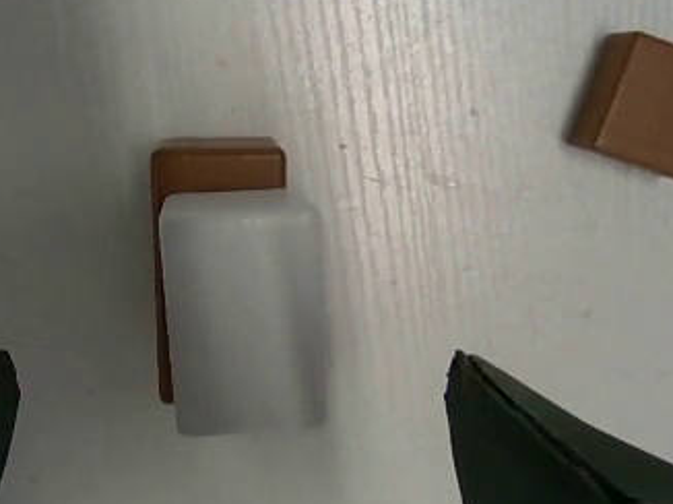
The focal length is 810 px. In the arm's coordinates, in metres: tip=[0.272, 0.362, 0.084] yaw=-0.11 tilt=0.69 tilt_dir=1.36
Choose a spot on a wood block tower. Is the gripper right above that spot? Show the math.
Wood block tower: pixel (234, 298)
Spot straight below the gripper: (229, 359)
Offset right in the picture ~ 0.001 m
Offset up in the picture ~ 0.012 m
Picture right, in the arm's axes = (cos(yaw), sin(yaw)) = (cos(-0.11), sin(-0.11)) = (0.994, -0.110)
Picture up, in the arm's axes = (-sin(yaw), cos(yaw)) = (0.110, 0.994)
Move = offset right * picture right + offset up * picture up = 0.001 * (0.994, -0.110) + 0.012 * (0.110, 0.994) = (0.002, 0.012) m
Goal = tip + move = (0.272, 0.362) + (0.002, 0.012) = (0.274, 0.374) m
Distance to move = sqrt(0.002**2 + 0.012**2) = 0.012 m
Lined up (within 0.02 m)? 0.012 < 0.02, so yes
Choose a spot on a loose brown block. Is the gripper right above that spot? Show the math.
Loose brown block: pixel (653, 104)
Spot straight below the gripper: (229, 359)
Offset right in the picture ~ 0.104 m
Offset up in the picture ~ 0.050 m
Picture right, in the arm's axes = (cos(yaw), sin(yaw)) = (cos(-0.11), sin(-0.11)) = (0.994, -0.110)
Picture up, in the arm's axes = (-sin(yaw), cos(yaw)) = (0.110, 0.994)
Move = offset right * picture right + offset up * picture up = 0.104 * (0.994, -0.110) + 0.050 * (0.110, 0.994) = (0.109, 0.038) m
Goal = tip + move = (0.272, 0.362) + (0.109, 0.038) = (0.381, 0.400) m
Distance to move = sqrt(0.109**2 + 0.038**2) = 0.115 m
Lined up (within 0.02 m)? 0.115 >= 0.02, so no
